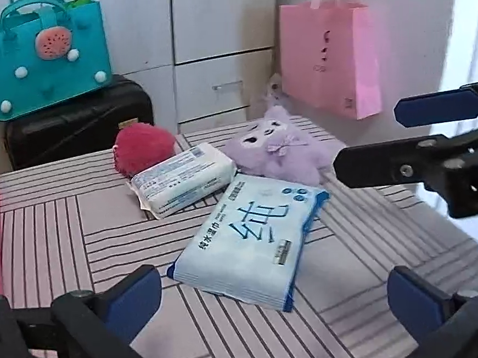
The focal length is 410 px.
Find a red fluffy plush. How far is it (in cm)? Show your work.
Location: (141, 145)
Edges: (114, 159), (168, 131)
Size in the image = sqrt((168 - 114)^2 + (159 - 131)^2) = 61 px
Real size: about 5.7 cm
Depth = focal length * real size / size in the image = 410 * 5.7 / 61 = 38.3 cm
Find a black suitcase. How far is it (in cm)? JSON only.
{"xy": [86, 123], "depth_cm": 82.2}
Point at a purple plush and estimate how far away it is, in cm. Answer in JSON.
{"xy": [275, 151], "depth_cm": 35.4}
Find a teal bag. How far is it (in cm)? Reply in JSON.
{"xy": [38, 58], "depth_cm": 73.2}
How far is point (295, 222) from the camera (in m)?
0.29
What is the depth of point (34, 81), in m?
0.75
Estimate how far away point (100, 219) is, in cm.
31.3
